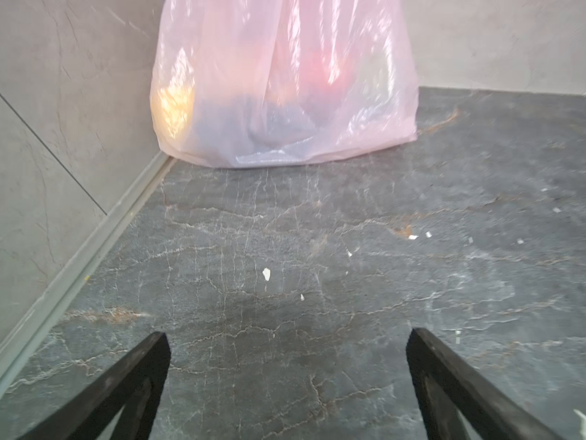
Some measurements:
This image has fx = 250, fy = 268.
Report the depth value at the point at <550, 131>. around 29.4 centimeters
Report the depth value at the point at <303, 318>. around 18.1 centimeters
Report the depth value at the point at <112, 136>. around 30.0 centimeters
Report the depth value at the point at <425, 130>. around 30.6 centimeters
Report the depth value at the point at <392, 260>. around 20.4 centimeters
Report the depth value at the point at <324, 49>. around 21.5 centimeters
